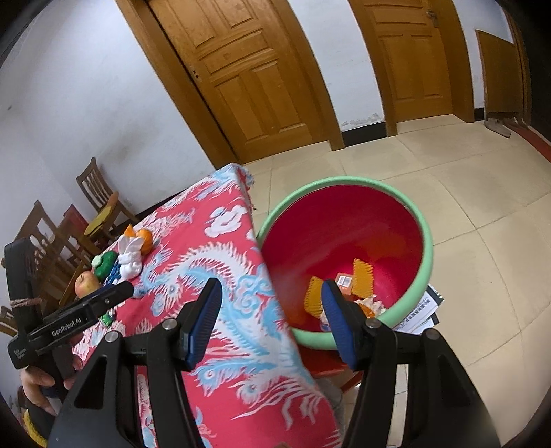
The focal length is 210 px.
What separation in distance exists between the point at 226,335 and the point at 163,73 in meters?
1.60

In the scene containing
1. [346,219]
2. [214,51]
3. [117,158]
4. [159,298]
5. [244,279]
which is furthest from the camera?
[117,158]

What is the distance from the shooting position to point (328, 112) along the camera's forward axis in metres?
1.23

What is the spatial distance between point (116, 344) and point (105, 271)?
18.96 inches

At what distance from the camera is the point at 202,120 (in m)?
1.41

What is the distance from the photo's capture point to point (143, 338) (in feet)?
0.23

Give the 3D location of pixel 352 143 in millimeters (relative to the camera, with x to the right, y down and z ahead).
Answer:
(576, -610, 1375)

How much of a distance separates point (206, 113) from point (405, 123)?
1.63 m

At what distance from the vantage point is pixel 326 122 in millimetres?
1287

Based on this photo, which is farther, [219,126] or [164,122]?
[219,126]

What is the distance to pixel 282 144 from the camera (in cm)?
167.2

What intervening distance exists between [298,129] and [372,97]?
2.115 feet

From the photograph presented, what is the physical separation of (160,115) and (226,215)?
4.709 feet

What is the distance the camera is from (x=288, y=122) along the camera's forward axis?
152.9 centimetres

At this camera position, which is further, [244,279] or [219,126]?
[219,126]

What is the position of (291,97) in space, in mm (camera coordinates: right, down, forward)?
(139, -975, 1373)

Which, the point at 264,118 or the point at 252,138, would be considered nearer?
the point at 264,118

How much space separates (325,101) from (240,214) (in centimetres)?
124.0

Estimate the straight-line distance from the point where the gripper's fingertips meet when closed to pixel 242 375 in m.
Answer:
0.10

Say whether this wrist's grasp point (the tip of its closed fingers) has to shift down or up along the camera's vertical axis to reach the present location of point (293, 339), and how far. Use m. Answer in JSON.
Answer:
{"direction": "down", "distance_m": 0.062}

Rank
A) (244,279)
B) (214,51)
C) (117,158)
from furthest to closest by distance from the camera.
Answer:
(117,158) > (214,51) > (244,279)

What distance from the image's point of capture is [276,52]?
3.660 ft

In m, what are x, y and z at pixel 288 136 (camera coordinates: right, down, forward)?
(0.125, -0.742, 1.616)

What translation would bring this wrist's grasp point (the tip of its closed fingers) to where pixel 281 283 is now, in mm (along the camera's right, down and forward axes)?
(14, 61, 233)

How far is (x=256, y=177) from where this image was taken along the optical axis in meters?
1.59

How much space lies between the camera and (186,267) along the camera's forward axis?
0.29 metres

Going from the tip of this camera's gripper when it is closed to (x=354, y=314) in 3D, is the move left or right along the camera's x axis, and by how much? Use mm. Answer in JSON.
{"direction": "right", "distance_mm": 36}
